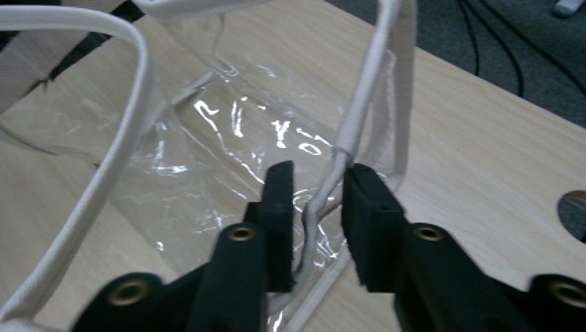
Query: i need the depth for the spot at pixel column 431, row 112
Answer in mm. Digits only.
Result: 312
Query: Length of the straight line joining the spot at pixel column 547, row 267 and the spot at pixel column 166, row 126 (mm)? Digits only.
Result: 376
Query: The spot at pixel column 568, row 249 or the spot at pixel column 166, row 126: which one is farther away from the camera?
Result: spot at pixel column 166, row 126
